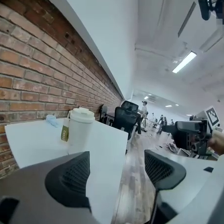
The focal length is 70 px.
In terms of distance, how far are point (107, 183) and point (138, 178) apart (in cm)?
118.6

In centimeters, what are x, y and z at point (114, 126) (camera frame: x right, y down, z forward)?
(4.8, 28.5, 145.9)

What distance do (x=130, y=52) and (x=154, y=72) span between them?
6.852 feet

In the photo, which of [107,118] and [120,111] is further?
[107,118]

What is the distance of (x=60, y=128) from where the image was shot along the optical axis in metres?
0.435

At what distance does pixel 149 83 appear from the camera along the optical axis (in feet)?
10.000

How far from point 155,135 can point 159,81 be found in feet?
10.186

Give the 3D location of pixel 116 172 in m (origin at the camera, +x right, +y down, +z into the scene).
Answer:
(0.014, 0.237, 0.239)

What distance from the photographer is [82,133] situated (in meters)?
0.237

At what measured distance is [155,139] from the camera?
10.505 feet

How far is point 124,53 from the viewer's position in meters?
1.116

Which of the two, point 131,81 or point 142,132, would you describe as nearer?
point 131,81

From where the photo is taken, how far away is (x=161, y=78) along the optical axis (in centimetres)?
281.5

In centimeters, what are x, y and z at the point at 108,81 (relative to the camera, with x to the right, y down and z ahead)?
(-6.7, -55.3, 132.3)

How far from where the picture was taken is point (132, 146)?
200.8 centimetres

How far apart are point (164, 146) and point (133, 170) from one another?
2.469 m

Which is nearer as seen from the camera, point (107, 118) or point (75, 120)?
point (75, 120)

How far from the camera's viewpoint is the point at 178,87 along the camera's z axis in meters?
2.592

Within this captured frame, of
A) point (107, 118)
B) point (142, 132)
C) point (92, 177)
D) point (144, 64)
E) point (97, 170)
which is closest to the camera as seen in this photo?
point (92, 177)

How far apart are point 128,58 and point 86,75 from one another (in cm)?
125.4

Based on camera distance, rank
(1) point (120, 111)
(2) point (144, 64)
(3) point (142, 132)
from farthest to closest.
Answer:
(3) point (142, 132), (2) point (144, 64), (1) point (120, 111)

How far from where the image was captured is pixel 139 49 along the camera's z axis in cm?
170.1

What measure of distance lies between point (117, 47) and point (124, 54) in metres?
0.399
